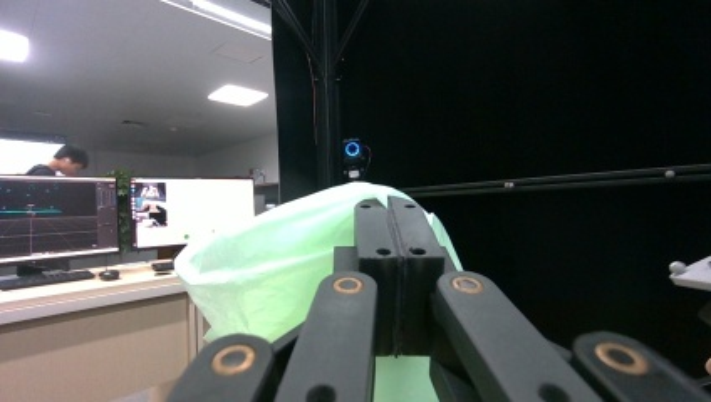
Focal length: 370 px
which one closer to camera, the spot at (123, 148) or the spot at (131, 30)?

spot at (131, 30)

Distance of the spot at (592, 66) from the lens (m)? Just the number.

0.96

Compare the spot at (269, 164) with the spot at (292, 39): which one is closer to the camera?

spot at (292, 39)

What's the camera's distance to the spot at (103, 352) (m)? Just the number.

1.32

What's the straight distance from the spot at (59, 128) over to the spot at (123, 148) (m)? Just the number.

0.85

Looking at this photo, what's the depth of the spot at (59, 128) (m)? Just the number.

5.29

